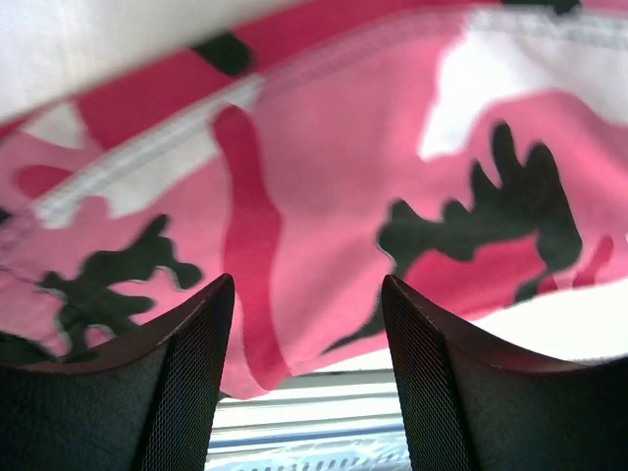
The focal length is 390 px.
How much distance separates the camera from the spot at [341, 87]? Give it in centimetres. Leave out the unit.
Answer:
14.2
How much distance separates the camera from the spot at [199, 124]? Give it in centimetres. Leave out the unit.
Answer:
13.7
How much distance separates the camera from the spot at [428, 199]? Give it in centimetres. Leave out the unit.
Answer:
17.4
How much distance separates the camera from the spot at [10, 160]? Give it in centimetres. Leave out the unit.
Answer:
12.9
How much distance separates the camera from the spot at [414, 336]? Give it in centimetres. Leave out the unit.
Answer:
10.7
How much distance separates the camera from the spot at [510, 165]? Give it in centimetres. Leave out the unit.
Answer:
17.3
